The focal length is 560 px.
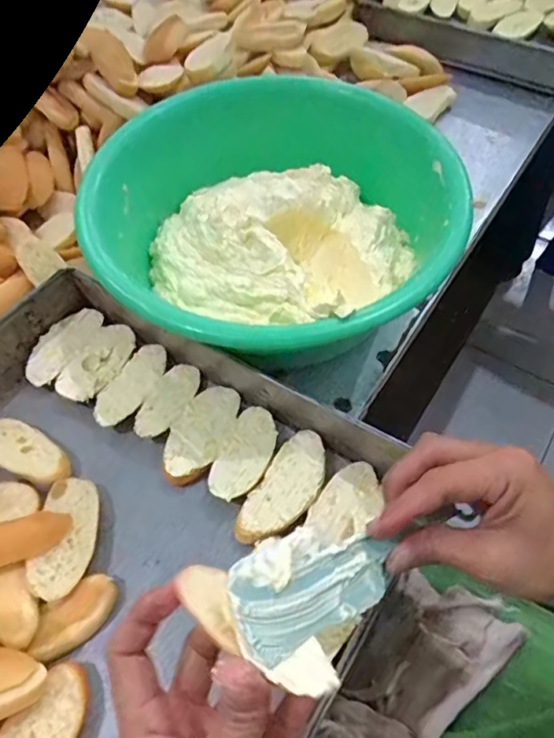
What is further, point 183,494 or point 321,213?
point 321,213

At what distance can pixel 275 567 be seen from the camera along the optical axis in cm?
23.9

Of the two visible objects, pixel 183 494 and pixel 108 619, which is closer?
pixel 108 619

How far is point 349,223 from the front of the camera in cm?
49.8

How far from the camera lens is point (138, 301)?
0.392 metres

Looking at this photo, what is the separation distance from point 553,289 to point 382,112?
0.996 meters

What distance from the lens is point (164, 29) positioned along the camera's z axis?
65.3 centimetres

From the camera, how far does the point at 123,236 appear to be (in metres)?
0.487

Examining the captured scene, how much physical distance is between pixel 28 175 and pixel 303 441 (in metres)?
0.410

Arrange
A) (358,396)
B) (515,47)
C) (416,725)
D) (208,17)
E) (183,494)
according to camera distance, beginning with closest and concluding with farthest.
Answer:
1. (416,725)
2. (183,494)
3. (358,396)
4. (515,47)
5. (208,17)

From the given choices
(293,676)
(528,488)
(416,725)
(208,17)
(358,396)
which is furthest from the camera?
(208,17)

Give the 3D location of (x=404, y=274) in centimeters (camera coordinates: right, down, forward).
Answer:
(11.2, -8.2, 48.7)

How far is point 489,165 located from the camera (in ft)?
2.109

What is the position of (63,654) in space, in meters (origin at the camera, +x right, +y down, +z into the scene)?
(-0.141, 0.189, 0.369)

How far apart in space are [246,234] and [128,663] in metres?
0.335

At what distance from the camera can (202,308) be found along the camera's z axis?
0.469 m

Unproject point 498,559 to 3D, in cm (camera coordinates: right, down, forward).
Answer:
(10.7, 9.2, 27.0)

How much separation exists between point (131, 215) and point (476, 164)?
40.2 cm

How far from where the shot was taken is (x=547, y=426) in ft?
3.946

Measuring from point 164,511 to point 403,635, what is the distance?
0.646 feet

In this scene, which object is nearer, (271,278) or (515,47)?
(271,278)

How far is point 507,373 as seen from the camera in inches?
47.74

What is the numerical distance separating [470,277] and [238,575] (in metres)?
1.257
